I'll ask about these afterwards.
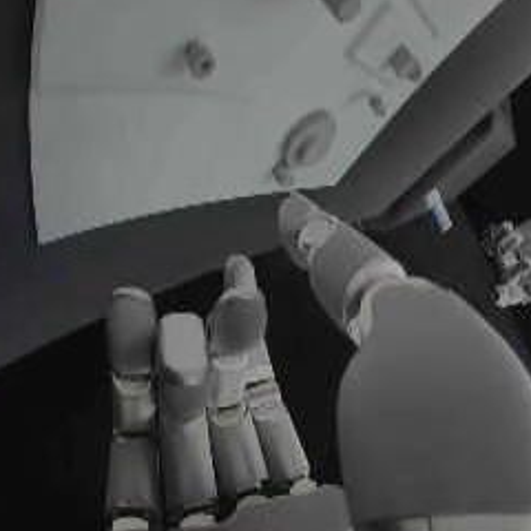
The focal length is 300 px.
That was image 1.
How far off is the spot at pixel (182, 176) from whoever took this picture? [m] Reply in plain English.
I'd say 0.237 m.
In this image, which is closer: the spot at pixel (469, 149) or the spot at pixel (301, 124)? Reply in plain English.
The spot at pixel (301, 124) sits closer.
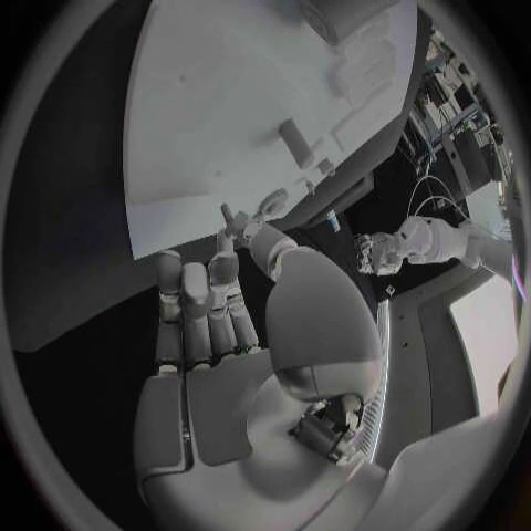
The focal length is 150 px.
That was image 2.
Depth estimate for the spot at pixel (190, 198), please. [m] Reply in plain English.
0.137 m.
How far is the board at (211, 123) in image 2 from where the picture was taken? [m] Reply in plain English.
Close to 0.081 m.
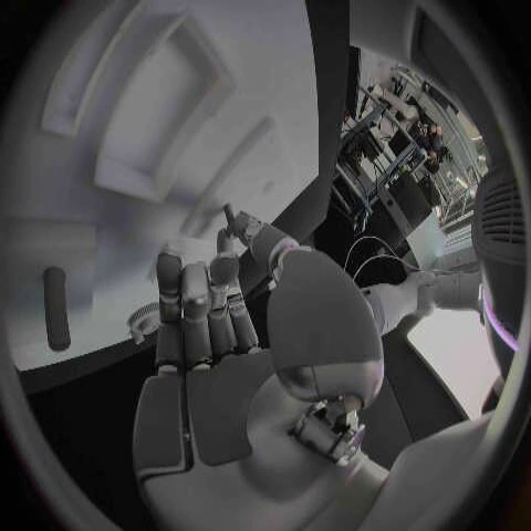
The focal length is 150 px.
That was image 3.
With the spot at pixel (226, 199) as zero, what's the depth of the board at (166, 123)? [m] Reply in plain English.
Depth difference is -0.075 m.
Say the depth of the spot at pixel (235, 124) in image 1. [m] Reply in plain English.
Depth: 0.226 m.
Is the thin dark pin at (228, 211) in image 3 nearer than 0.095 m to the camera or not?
No
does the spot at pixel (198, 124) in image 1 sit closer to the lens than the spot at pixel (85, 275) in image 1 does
Yes
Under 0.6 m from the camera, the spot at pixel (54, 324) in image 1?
Yes
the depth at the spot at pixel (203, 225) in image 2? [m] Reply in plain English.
Somewhere near 0.203 m.
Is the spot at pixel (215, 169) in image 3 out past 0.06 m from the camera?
Yes
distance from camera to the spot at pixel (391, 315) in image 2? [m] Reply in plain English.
2.015 m, roughly.
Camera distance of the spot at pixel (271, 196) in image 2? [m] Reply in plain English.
Estimated at 0.251 m.
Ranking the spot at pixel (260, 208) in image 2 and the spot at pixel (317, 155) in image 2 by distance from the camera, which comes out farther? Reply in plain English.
That's the spot at pixel (260, 208) in image 2.
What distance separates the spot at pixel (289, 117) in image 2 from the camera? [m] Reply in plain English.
Depth: 0.112 m.
